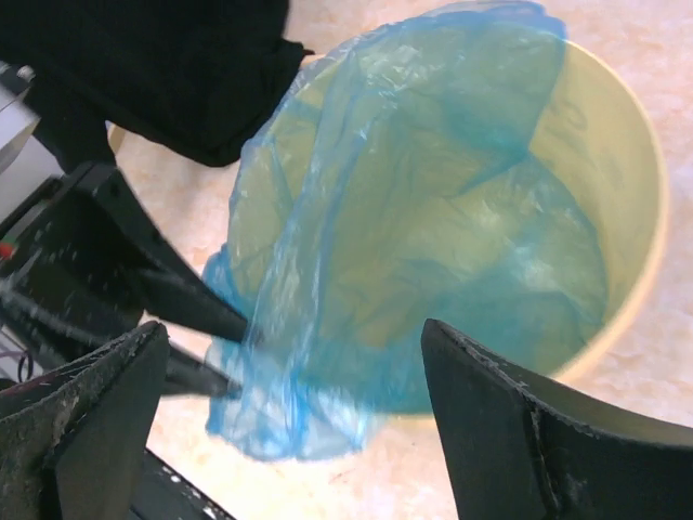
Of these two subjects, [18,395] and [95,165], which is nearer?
[18,395]

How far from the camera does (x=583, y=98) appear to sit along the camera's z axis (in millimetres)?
266

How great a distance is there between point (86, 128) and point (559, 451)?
1.883ft

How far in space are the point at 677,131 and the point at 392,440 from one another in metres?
0.40

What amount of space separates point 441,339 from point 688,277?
39.2cm

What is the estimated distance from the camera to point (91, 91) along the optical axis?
0.50 m

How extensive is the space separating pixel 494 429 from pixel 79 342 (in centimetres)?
18.2

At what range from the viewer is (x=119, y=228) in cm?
21.2

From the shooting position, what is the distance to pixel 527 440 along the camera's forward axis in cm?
8.3

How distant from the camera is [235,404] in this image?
228 mm

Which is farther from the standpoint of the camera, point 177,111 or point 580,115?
point 177,111

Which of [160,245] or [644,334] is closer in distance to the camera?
[160,245]

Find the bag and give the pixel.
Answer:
[410, 217]

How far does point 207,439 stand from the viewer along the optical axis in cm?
52.6

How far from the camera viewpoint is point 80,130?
1.646 ft

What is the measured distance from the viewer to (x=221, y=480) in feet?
1.65

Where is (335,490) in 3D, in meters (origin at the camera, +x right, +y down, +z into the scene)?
(-0.012, 0.227, 0.459)

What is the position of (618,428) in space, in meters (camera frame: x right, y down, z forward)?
(0.040, 0.025, 0.072)
